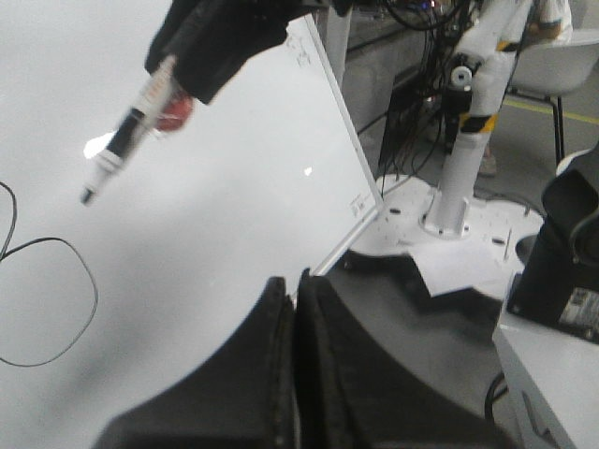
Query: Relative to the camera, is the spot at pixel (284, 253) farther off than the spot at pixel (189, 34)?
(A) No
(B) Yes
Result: B
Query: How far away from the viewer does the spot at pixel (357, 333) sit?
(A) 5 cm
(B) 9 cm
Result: B
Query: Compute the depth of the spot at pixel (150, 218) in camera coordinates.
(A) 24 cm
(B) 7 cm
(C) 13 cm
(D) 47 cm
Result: D
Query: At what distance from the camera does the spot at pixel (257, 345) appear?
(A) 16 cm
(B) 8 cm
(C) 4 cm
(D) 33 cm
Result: B
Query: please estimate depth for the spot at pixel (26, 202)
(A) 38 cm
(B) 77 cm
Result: A
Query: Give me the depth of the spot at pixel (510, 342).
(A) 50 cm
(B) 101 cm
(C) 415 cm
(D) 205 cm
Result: A
